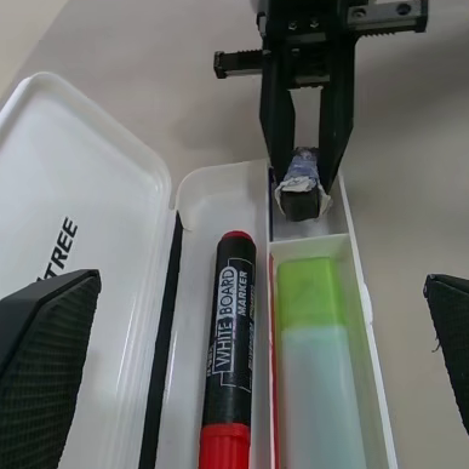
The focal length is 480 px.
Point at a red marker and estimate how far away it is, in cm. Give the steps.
Pixel: (226, 432)
Endpoints: (207, 384), (251, 386)
Span in pixels = sqrt((251 - 207)^2 + (386 - 384)^2) = 44 px
Physical span ≈ 1.7 cm
Depth = focal length * physical span / span in pixels = 480 * 1.7 / 44 = 18.5 cm
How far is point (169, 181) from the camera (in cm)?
24.4
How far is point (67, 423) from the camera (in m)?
0.084
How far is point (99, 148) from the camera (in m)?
0.212
